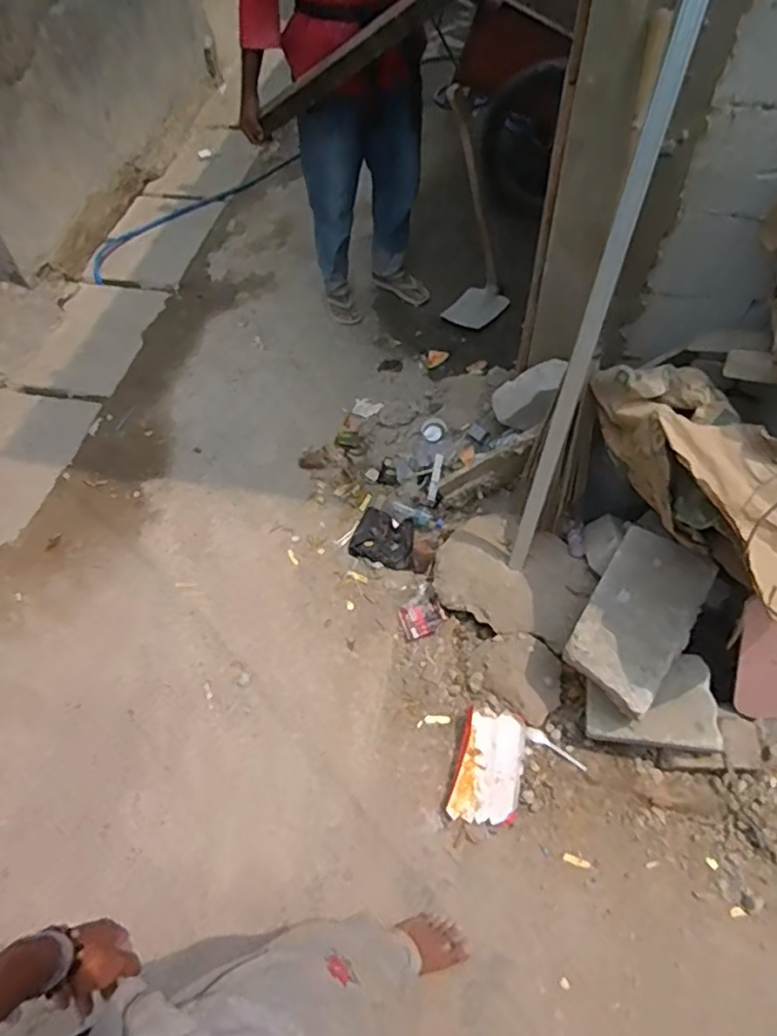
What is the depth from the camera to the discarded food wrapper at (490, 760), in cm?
145.0
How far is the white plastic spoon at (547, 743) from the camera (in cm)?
146.1
